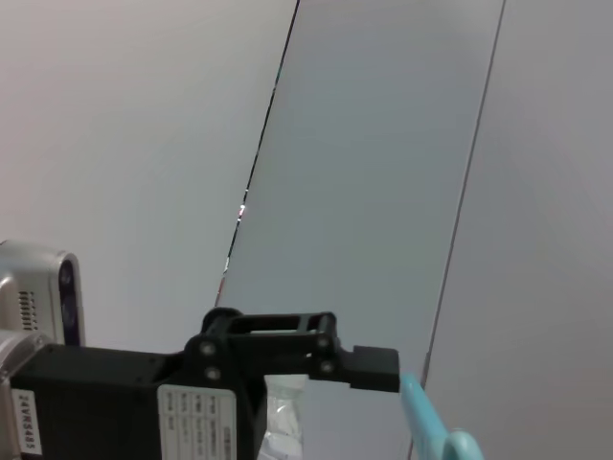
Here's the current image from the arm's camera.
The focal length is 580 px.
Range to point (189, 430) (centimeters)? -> 17.0 cm or so.
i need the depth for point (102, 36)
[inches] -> Estimated at 30.3 in.
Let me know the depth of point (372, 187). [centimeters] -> About 72.7 cm from the camera.
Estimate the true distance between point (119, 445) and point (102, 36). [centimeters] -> Roughly 70.8 cm.
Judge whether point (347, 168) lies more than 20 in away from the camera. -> Yes
